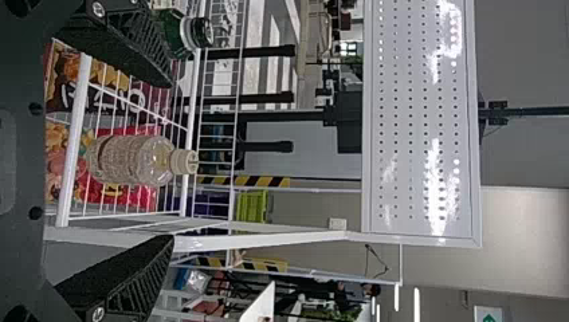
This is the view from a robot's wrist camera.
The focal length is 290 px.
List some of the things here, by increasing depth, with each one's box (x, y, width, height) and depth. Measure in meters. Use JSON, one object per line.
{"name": "clear plastic bottle", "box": [86, 136, 113, 50], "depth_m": 0.334}
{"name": "white perforated metal panel", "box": [362, 0, 118, 246], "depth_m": 0.504}
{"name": "green plastic crate", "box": [236, 191, 32, 32], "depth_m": 1.937}

